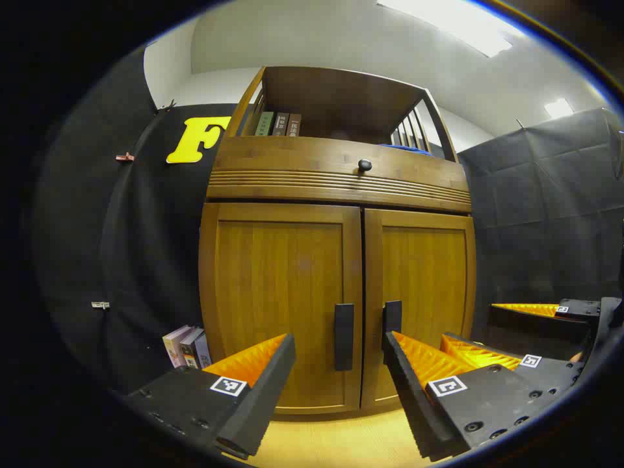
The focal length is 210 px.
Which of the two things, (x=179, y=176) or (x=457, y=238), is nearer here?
(x=457, y=238)

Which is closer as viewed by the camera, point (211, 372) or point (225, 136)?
point (211, 372)

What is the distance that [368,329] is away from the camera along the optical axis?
0.33 metres

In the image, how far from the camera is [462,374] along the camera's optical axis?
2.23 inches

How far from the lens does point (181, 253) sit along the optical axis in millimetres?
682

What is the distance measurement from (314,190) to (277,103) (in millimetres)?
616

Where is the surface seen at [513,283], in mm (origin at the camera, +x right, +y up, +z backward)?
(1077, -304, -691)

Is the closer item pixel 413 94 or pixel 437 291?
pixel 437 291

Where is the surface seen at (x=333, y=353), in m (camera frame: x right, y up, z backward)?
(0.031, -0.247, -0.318)

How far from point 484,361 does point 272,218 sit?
341 millimetres

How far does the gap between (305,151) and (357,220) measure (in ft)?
0.60

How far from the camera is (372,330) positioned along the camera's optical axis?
32.9 centimetres

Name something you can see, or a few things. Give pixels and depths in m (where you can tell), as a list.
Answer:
- round knob (364, 165): 0.357 m
- floor (341, 442)

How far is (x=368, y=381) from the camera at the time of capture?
308mm

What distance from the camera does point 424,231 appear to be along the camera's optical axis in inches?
14.66

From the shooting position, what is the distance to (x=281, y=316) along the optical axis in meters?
0.32

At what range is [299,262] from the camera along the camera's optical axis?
1.115 feet

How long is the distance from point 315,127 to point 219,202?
698mm
